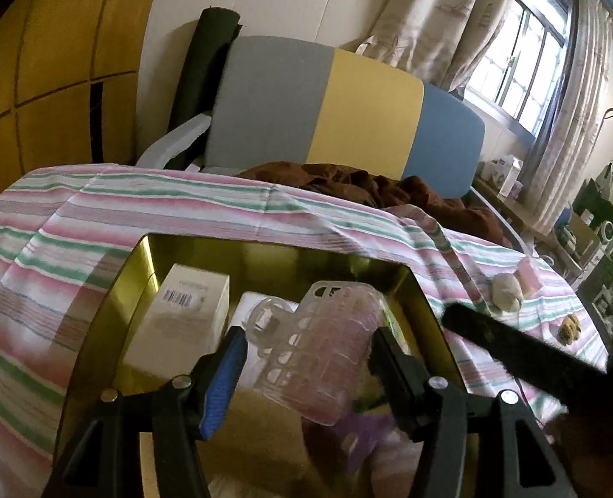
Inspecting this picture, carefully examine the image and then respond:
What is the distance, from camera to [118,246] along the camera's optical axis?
0.842ft

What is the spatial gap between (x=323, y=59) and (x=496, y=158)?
1240 millimetres

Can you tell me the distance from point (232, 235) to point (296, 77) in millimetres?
759

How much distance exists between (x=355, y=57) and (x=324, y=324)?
1.021 meters

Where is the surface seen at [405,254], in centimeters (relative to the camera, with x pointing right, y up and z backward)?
(15.3, -0.8, -38.2)

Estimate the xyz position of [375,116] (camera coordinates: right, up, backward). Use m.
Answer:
(0.255, 0.496, -0.857)

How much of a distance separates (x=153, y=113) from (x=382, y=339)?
1.415 meters

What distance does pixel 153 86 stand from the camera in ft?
3.059

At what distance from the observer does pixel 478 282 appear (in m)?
0.376

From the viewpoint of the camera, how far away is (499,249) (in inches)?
20.73

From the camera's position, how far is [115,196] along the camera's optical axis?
32.6 cm

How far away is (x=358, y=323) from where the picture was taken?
11.3cm

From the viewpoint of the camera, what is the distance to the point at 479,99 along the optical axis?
107.6 centimetres

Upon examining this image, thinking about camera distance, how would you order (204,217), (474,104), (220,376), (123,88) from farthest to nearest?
(474,104) → (123,88) → (204,217) → (220,376)

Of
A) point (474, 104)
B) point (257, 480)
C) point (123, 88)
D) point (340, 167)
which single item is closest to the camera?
point (257, 480)

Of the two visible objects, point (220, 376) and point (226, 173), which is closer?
point (220, 376)

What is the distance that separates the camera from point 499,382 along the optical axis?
0.220 m

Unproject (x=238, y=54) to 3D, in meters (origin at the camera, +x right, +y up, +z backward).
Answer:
(-0.247, 0.716, -0.736)

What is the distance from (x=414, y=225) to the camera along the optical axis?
1.546ft

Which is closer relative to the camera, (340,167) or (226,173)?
(340,167)

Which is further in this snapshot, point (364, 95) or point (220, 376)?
point (364, 95)

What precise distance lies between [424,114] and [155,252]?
1.038 m

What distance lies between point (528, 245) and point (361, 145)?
0.996 metres
